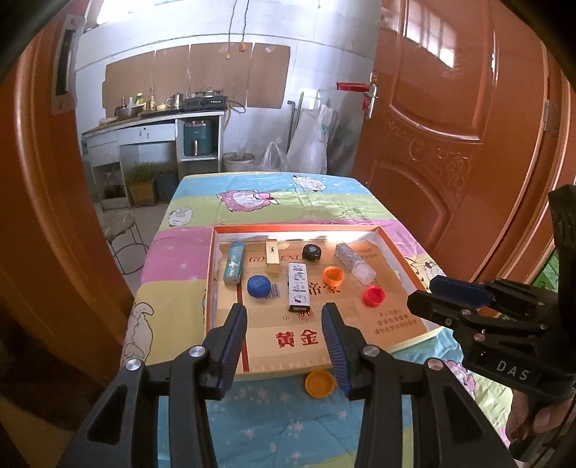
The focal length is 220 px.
> The spot at (190, 380) and the spot at (244, 434): which one is nearer to the camera? Tell me briefly.
Going with the spot at (190, 380).
> Estimate depth: the spot at (326, 387). In centimetres, please. Answer in a sentence.
That's 19.4 cm.
> If I drew a straight line from the spot at (420, 352) to the spot at (320, 124), how long would it be? In centimetres, please. Tell me briefly.
roughly 141.8 cm
> In this picture, how far from the camera is the spot at (320, 124)? In centimetres, please. Tell me briefly.
Somewhere near 126.8 cm.
